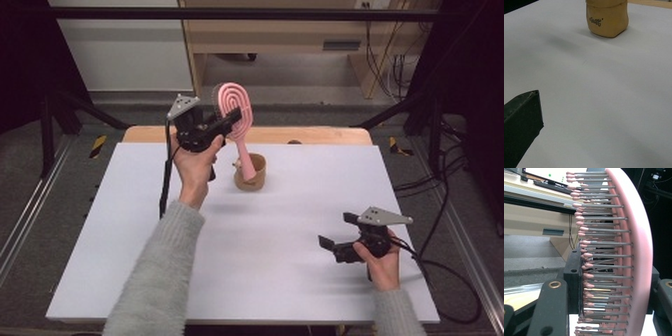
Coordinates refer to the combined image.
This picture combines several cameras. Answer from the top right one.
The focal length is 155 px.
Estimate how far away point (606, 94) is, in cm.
19.9
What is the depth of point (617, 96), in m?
0.194
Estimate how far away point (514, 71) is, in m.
0.271
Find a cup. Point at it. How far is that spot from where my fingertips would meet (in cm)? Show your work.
Where the fingertips would meet: at (614, 93), depth ≈ 11.2 cm
Cup: at (606, 18), depth ≈ 27.2 cm
Forward = object depth − fingertip depth = 27.2 − 11.2 = 16.0 cm
Right of the fingertips ≈ -0.1 cm
Down from the fingertips ≈ -12.5 cm
Straight-line distance = √(forward² + right² + down²) = √(16.0² + (-0.1)² + (-12.5)²) = 20.3 cm
